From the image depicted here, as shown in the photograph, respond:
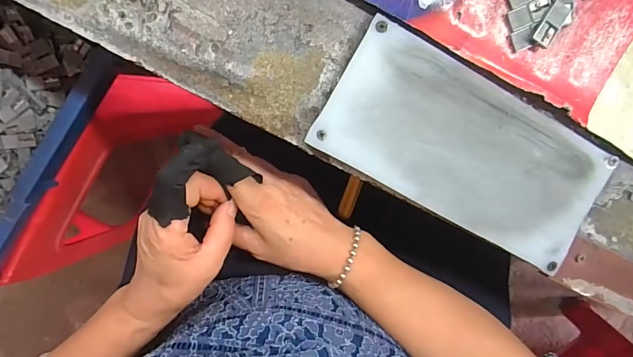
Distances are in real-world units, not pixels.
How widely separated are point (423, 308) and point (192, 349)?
189 mm

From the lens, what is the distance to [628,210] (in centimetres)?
28.3

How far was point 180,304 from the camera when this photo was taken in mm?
309

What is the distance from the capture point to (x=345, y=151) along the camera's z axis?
265 mm

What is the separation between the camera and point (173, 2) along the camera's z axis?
25.2cm

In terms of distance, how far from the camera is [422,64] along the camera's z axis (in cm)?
25.4

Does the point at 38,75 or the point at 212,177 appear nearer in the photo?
the point at 212,177

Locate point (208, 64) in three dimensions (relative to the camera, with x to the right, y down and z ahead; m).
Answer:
(-0.071, -0.075, 0.259)

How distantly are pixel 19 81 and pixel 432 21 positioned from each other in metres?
0.382

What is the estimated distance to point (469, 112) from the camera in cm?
25.9

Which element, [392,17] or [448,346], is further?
[448,346]

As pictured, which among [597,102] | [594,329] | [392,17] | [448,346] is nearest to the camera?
[392,17]

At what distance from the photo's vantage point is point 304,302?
0.326 metres

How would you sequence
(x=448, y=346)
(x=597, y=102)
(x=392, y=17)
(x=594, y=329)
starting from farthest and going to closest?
1. (x=594, y=329)
2. (x=448, y=346)
3. (x=597, y=102)
4. (x=392, y=17)

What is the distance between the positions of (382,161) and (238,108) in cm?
10.3

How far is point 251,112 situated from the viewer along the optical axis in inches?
10.41

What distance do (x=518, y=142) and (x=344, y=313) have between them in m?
0.191

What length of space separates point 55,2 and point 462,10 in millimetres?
260

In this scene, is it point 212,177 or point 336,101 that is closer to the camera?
point 336,101

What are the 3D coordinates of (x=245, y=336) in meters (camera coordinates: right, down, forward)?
(-0.053, 0.119, 0.293)

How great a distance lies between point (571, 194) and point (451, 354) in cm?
16.1

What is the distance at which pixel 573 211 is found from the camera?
10.73 inches

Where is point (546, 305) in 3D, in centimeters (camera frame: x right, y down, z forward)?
(58.5, 32.4, 98.1)
